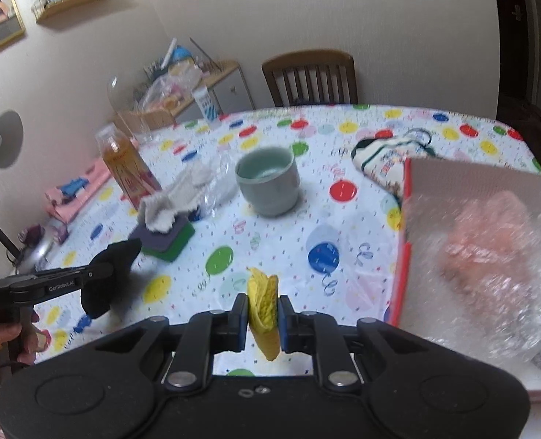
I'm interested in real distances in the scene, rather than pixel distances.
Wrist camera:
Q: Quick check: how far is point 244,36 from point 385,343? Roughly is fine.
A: approximately 1.41 metres
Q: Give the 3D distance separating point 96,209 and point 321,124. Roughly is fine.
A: approximately 0.59 metres
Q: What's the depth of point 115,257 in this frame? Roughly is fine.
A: approximately 0.31 metres
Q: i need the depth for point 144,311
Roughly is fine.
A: approximately 0.34 metres
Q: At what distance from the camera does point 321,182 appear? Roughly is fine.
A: approximately 0.43 metres
